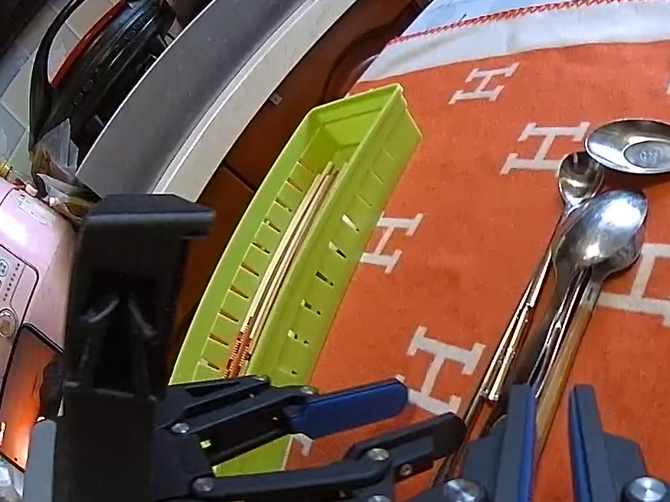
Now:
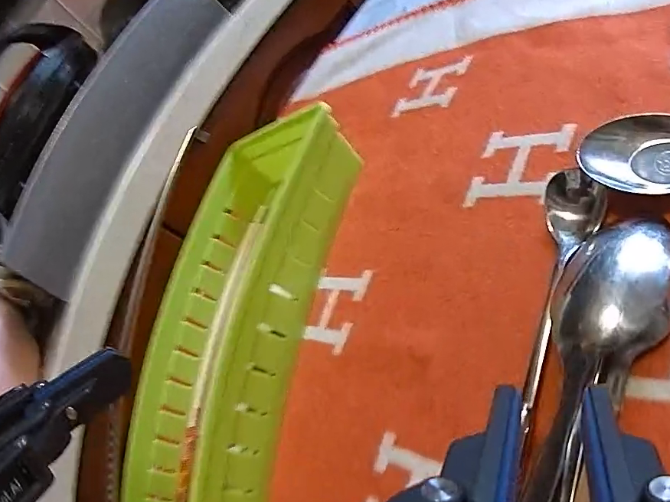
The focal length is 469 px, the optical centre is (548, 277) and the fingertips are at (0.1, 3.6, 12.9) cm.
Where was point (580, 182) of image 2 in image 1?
[585, 161]
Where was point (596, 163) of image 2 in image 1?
[598, 149]
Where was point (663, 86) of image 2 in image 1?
[657, 101]
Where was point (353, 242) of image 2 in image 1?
[409, 194]
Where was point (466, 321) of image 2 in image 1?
[491, 252]
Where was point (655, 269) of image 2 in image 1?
[629, 223]
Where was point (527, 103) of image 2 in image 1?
[556, 104]
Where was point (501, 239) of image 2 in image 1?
[524, 198]
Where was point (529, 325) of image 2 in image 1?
[537, 255]
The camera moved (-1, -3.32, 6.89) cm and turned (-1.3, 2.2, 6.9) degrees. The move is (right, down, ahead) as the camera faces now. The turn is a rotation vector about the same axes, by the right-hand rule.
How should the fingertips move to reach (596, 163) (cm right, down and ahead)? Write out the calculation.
Same point in image 1: (598, 149)
Lens distortion: small
Without the rotation = (598, 149) rotated by (1.3, -2.2, -6.9) degrees = (564, 134)
Parallax in x = 564 - 596 = -32 px
Pixels from centre = 564 - 548 = 16 px
Depth = (focal length * move right - pixels from centre * move ahead) / parallax = (469 * (-1) - 16 * 6.89) / (-32) = (-469 - 110.24) / (-32) = -579.24 / (-32) = 18.1 cm
Right of the camera = (x - centre x) * depth / focal length = (596 - 548) * 18.1 / 469 = 1.9 cm
Down from the camera = (y - centre y) * depth / focal length = (163 - 277) * 18.1 / 469 = -4.4 cm
Offset = (right, down, depth) - fingertips = (1.9, -4.4, 18.1) - (0.1, 3.6, 12.9) = (1.8, -8.0, 5.2) cm
If I closed now, would that point be between the fingertips? no
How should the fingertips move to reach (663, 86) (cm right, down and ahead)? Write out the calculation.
Same point in image 1: (657, 101)
Lens distortion: large, but it mostly cancels out here
Without the rotation = (657, 101) rotated by (1.3, -2.2, -6.9) degrees = (617, 79)
Parallax in x = 617 - 663 = -46 px
Pixels from centre = 617 - 548 = 69 px
Depth = (focal length * move right - pixels from centre * move ahead) / parallax = (469 * (-1) - 69 * 6.89) / (-46) = (-469 - 475.41) / (-46) = -944.41 / (-46) = 20.5 cm
Right of the camera: about 5.4 cm
Down from the camera: about -9.1 cm
Offset = (right, down, depth) - fingertips = (5.4, -9.1, 20.5) - (0.1, 3.6, 12.9) = (5.3, -12.7, 7.6) cm
If I closed now, would that point be between the fingertips? no
